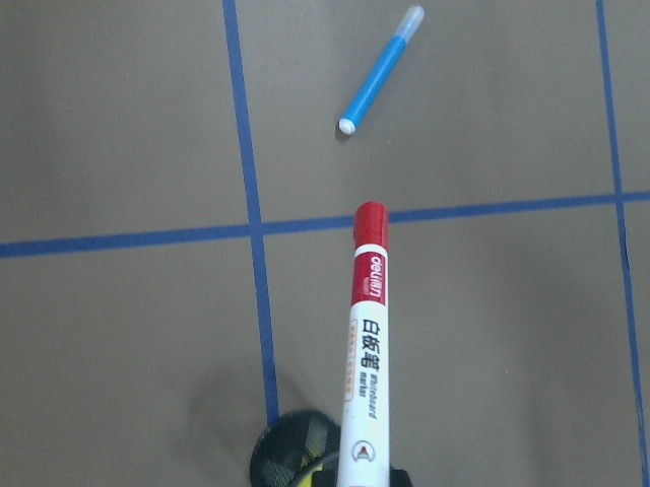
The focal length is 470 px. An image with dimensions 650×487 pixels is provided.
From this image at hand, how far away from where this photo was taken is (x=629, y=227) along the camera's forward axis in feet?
1.674

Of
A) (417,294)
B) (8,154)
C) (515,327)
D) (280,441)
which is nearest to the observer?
(8,154)

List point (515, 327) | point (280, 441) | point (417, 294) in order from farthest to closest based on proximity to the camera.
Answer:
point (515, 327) → point (417, 294) → point (280, 441)

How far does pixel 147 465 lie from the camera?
345 millimetres

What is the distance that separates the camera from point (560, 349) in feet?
1.554

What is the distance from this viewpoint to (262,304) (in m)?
0.377

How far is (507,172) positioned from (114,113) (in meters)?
0.352

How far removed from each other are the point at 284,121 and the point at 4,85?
0.199 m

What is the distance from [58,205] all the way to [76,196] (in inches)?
0.53

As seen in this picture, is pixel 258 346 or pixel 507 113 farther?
pixel 507 113

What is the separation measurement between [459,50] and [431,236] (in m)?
0.180

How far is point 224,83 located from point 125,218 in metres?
0.130

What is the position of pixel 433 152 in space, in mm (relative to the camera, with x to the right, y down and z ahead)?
(99, -85, 433)

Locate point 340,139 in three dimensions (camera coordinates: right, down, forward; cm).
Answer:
(1.3, -9.1, 40.3)

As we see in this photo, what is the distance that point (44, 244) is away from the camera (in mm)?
329

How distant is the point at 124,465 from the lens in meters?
0.340

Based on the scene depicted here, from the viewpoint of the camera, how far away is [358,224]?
0.689ft

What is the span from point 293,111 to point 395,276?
167 millimetres

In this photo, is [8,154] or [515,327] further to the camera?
[515,327]

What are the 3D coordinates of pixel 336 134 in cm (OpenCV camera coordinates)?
(1.0, -9.5, 40.2)

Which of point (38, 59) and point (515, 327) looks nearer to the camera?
point (38, 59)

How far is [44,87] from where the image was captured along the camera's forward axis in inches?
13.04

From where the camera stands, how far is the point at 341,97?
15.93 inches
